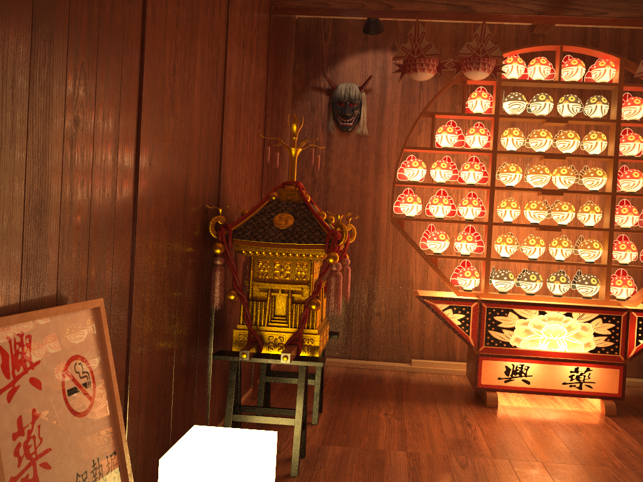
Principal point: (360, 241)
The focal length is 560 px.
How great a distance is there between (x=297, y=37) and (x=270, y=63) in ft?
2.96

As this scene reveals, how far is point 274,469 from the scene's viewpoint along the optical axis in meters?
1.80

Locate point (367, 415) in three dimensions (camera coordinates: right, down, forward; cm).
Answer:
(4, 94, 299)

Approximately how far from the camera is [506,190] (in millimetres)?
3441

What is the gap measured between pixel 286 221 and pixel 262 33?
1.29m

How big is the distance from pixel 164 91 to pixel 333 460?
5.33 ft

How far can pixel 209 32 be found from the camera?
2.26m

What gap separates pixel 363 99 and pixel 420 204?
1.05 metres

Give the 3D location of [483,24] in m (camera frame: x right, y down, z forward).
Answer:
(0.69, -1.21, 3.10)

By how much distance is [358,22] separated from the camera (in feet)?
13.3

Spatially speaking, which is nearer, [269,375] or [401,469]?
[401,469]

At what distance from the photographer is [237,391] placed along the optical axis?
235cm

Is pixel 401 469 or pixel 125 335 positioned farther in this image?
pixel 401 469

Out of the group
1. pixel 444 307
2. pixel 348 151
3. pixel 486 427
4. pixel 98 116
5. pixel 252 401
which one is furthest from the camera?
pixel 348 151

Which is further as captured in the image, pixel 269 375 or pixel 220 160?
pixel 269 375

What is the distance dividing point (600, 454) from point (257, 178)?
2.27m

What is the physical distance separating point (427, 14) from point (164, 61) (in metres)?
1.91

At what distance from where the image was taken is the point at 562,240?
3397 millimetres

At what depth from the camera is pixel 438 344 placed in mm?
4067

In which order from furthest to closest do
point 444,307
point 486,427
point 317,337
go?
point 444,307, point 486,427, point 317,337

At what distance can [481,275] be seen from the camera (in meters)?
4.04

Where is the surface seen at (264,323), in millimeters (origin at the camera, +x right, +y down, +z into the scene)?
(-420, 362, 2436)

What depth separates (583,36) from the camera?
397 centimetres
